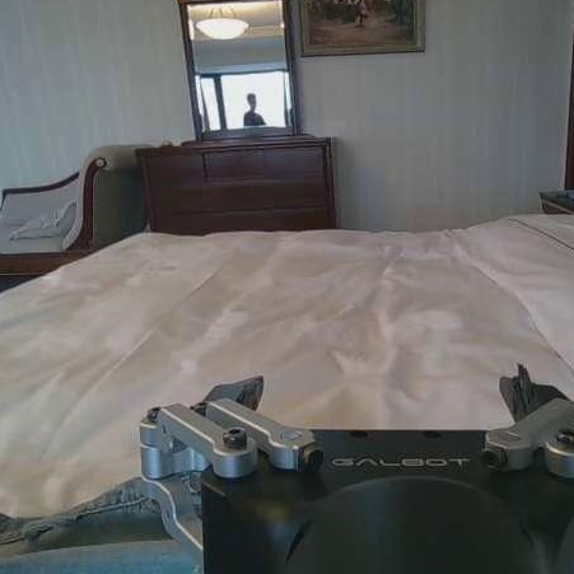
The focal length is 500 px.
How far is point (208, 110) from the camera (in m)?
3.300
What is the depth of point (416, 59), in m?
3.235
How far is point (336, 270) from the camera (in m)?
1.150
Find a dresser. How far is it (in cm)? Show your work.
Position in the image: (273, 182)
Edges: (146, 190), (333, 181)
Size in pixels = √((333 − 146)² + (190 − 181)²) = 187 px
True size ≈ 113.5 cm
Distance = focal length × true size ÷ size in pixels = 500 × 113.5 ÷ 187 = 303.5 cm
